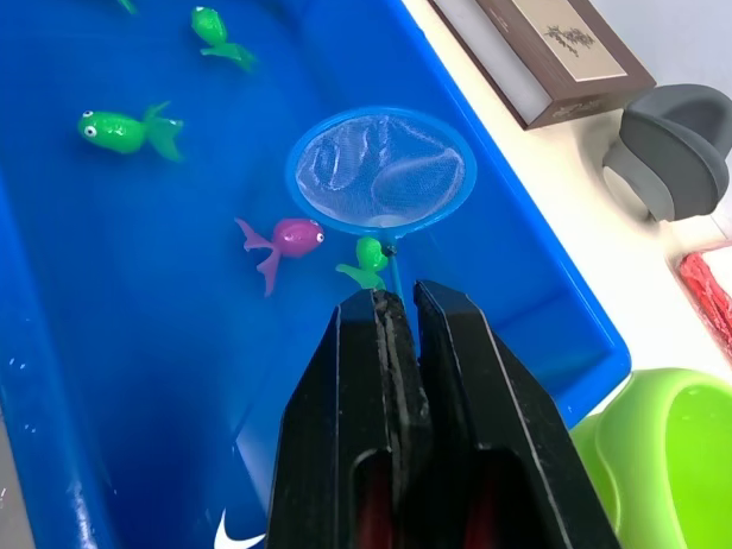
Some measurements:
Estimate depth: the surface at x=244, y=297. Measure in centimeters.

About 19.0 centimeters

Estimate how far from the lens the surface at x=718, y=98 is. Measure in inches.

About 17.0 inches

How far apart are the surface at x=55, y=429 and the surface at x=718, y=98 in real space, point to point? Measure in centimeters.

About 55.9 centimeters

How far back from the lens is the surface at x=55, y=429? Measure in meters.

About 0.090 meters

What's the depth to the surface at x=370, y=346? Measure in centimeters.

About 6.9 centimeters

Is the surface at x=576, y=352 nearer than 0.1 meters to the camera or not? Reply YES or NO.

NO

